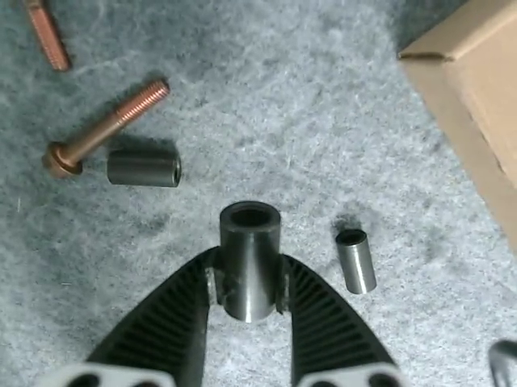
Q: Order the dark sleeve seen at <249, 243> and the copper bolt by distance to the camera: which is closest?
A: dark sleeve
Q: Guess how far the smaller sleeve seen at <355, 260> is from the lens. I need it in inches. No need to be exact.
A: 8
Q: Determine whether the dark sleeve seen at <249, 243> is narrower than 2 inches.
A: Yes.
